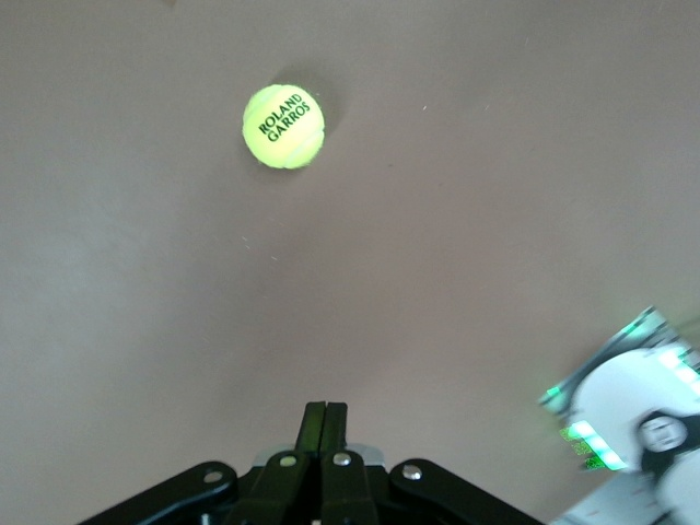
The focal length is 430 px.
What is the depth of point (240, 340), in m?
0.48
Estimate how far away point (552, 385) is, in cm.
59.1
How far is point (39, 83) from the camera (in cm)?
34.5
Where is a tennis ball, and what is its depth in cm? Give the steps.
Location: (282, 119)
Edge pixels: (283, 85), (283, 167)
Size in pixels = 167 - 85 = 82 px
True size ≈ 6.4 cm
Depth = focal length · true size / size in pixels = 430 · 6.4 / 82 = 33.6 cm
